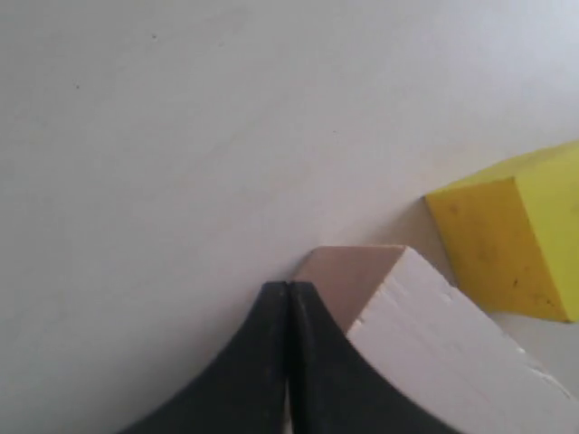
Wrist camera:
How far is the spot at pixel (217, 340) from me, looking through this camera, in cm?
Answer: 19.0 cm
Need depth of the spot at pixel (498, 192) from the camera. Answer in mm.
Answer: 180 mm
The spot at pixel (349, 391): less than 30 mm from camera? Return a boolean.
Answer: false
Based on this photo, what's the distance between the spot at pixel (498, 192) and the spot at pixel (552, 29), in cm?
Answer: 14.6 cm
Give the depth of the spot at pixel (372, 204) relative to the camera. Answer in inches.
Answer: 8.6 in
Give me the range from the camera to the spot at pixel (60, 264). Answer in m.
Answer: 0.178 m
